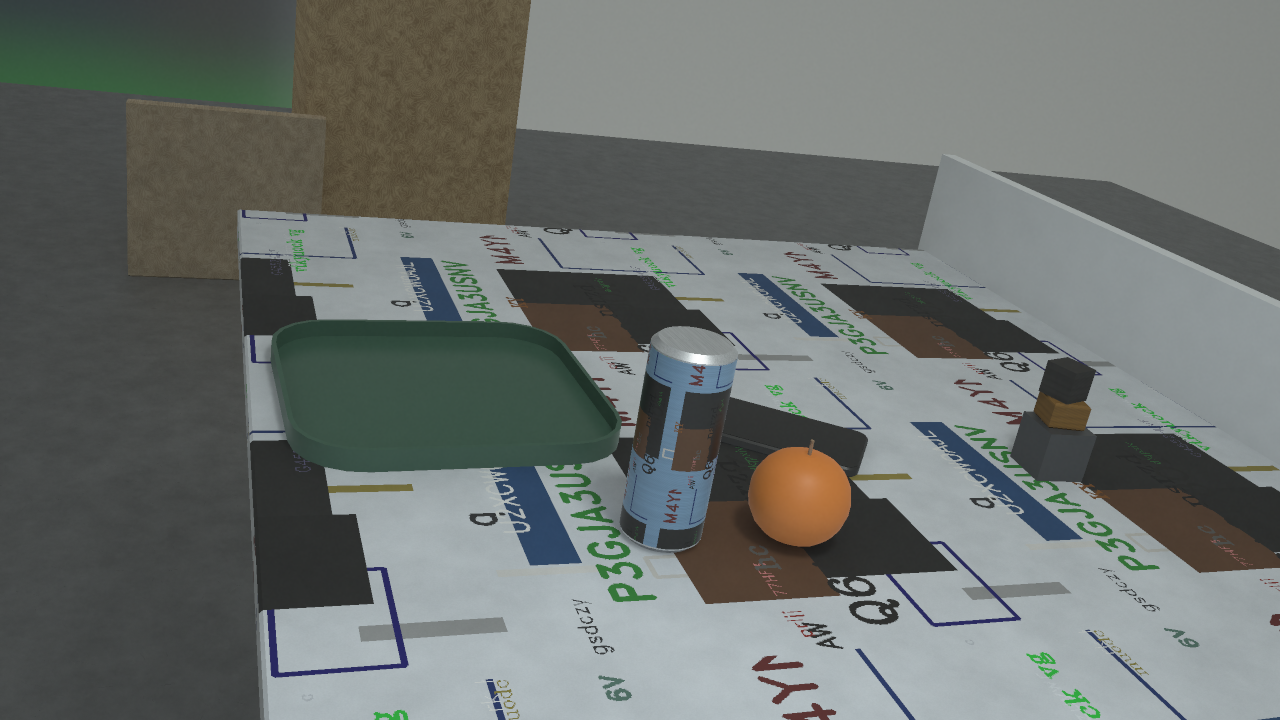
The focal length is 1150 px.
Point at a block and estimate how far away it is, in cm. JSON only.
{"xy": [1051, 450], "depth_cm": 89.3}
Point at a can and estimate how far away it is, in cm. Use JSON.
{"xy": [677, 437], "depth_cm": 68.1}
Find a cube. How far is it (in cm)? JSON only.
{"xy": [1067, 380], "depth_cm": 88.6}
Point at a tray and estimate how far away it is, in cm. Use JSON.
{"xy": [437, 396], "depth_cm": 86.5}
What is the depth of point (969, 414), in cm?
100.8
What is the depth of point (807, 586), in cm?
70.5
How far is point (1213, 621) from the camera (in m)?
0.743
